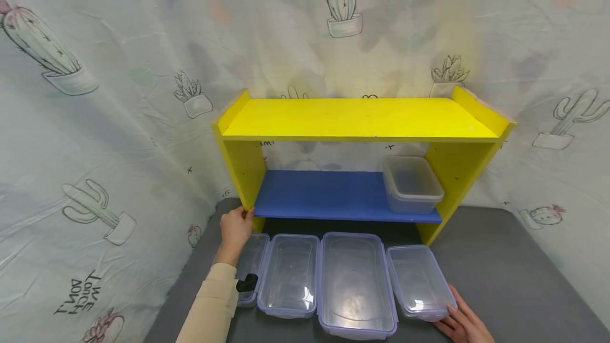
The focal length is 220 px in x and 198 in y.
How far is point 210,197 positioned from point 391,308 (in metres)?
0.630

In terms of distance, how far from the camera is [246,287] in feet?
1.568

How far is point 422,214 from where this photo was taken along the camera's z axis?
1.848ft

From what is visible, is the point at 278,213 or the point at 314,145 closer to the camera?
the point at 278,213

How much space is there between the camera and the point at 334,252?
21.94 inches

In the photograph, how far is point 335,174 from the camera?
708 mm

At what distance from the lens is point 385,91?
0.532m

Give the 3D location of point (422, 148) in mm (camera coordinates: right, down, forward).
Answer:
(331, -72, 641)

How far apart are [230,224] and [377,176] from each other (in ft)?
1.498

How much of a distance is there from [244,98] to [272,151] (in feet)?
0.669

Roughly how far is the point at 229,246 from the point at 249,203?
0.141 metres

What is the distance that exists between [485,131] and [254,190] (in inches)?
21.31

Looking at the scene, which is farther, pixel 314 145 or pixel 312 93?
pixel 314 145

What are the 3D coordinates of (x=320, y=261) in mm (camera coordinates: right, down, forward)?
(30, 245, 543)

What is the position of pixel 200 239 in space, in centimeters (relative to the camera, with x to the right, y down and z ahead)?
(-33.8, 23.7, 69.9)

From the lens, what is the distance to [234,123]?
1.490ft

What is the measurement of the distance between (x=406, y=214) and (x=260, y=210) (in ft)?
1.248

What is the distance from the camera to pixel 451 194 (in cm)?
52.1

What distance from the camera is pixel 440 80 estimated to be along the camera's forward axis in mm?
514

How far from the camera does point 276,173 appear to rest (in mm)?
716
